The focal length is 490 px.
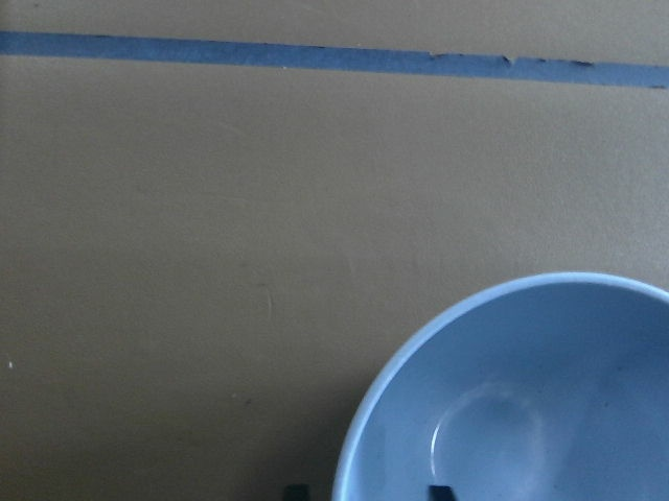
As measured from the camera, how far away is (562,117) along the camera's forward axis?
198 millimetres

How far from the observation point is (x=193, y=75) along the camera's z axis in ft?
0.635

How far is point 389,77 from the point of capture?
19.7cm

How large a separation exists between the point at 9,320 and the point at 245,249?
92 mm

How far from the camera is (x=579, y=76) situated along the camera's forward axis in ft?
0.656

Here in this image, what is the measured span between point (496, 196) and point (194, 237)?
4.71 inches

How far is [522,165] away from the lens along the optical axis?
195mm

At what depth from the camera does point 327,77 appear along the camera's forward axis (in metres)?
0.196

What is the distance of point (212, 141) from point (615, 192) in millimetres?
162

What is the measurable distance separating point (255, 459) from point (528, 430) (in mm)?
102

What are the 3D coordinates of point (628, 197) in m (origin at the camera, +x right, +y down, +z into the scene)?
(0.119, -0.023, 0.196)

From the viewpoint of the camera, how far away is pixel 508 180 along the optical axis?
0.639ft

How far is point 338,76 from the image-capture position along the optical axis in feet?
0.642

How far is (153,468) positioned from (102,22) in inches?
6.88

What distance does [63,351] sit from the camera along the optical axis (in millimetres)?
182

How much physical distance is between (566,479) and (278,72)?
192 millimetres

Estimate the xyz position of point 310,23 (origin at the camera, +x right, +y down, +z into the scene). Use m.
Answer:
(-0.010, -0.094, 0.197)

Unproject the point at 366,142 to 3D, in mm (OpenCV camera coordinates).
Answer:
(13, -44, 194)
